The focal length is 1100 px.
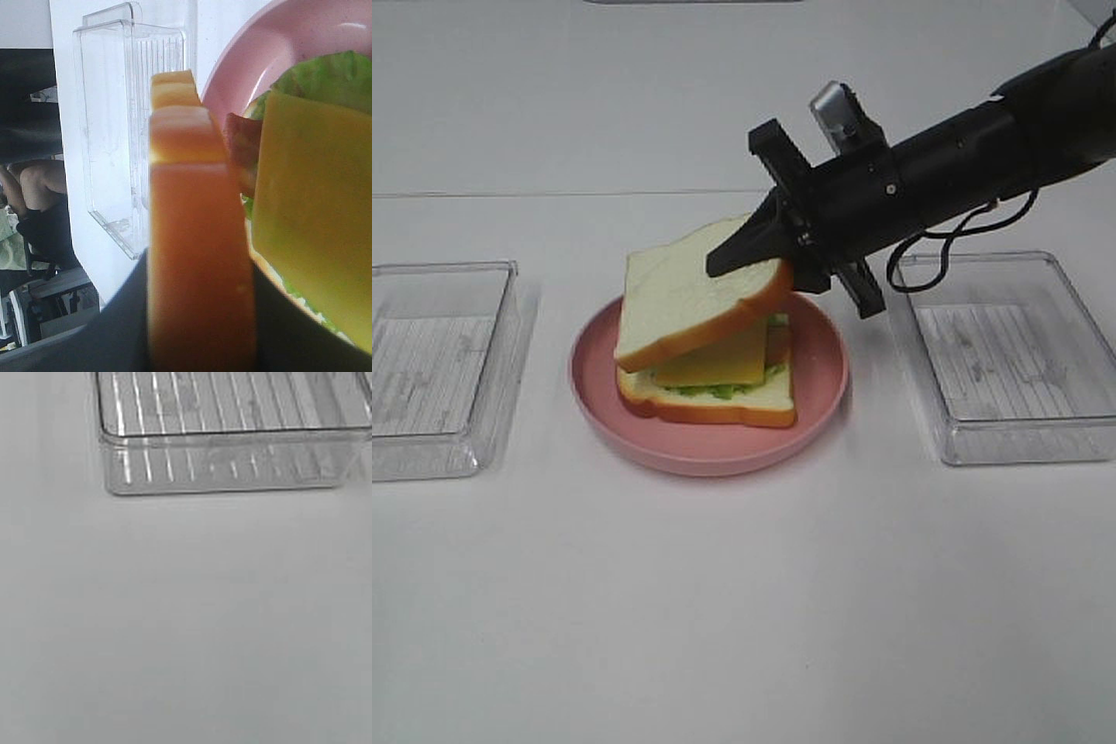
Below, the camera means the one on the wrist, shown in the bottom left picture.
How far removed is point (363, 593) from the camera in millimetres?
422

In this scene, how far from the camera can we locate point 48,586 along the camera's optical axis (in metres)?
0.411

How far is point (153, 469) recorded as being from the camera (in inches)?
17.57

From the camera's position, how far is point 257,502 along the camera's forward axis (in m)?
0.451

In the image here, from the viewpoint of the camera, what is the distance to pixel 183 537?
434 mm

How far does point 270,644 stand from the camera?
1.317 ft

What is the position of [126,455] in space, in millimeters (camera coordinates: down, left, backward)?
(-41, 24, -442)

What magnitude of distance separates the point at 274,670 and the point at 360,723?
0.034m

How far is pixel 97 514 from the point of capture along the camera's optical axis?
43.8 centimetres

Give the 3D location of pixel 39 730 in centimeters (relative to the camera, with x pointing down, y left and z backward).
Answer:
(5.8, 4.9, -36.8)

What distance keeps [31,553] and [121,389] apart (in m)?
0.113

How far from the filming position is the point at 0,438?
46.3 centimetres

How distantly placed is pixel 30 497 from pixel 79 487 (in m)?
0.021

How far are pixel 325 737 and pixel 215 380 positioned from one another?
0.197m

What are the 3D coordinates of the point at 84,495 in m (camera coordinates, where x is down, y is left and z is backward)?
(-0.026, 0.041, -0.446)

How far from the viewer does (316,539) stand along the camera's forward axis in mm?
439

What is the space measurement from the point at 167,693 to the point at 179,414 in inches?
6.07
